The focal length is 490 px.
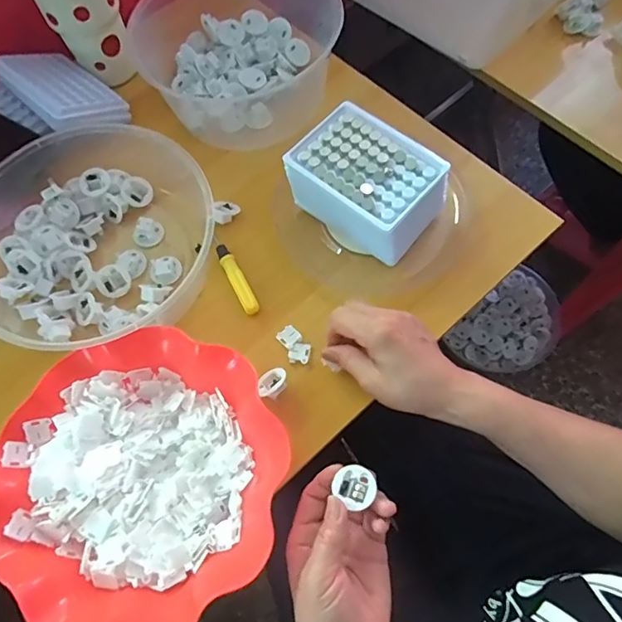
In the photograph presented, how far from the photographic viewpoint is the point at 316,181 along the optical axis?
0.455m

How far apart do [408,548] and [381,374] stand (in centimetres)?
21.6

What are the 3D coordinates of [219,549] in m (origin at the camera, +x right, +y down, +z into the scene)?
(-0.071, 0.183, 0.379)

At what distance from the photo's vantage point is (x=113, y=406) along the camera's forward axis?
0.414 metres

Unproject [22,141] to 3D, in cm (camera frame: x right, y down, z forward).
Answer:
(-32.1, -18.9, 54.5)

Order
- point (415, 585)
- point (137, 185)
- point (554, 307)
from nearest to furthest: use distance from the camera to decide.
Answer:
1. point (415, 585)
2. point (137, 185)
3. point (554, 307)

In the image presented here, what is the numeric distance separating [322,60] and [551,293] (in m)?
0.699

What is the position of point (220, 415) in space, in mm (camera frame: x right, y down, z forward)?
(-78, 89, 421)

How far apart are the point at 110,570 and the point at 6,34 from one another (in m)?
0.655

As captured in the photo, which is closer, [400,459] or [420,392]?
[420,392]

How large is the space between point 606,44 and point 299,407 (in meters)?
0.643

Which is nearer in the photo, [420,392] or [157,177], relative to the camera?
[420,392]

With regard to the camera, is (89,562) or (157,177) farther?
(157,177)

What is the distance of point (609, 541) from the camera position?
1.336 feet

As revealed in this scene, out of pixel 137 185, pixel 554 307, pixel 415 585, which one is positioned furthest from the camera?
pixel 554 307

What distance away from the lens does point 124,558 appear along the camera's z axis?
0.370 m

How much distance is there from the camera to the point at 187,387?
440 mm

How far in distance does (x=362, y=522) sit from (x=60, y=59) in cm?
62.3

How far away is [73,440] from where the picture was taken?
394 millimetres

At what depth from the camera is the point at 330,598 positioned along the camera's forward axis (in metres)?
0.344

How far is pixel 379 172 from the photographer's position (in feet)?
1.504

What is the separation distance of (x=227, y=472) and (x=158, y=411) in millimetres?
82

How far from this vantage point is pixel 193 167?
0.466m
